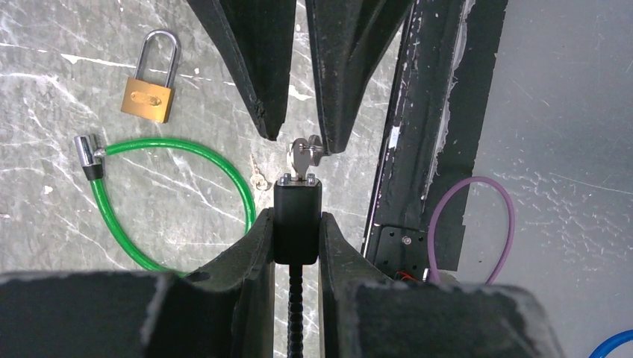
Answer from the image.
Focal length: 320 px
nearer item, pixel (317, 197) vs pixel (102, 249)	Pixel (317, 197).
pixel (86, 24) camera depth	0.411 metres.
pixel (490, 171) distance to camera	0.431 metres.
measured distance pixel (343, 204) to pixel (490, 171)	0.203 metres.
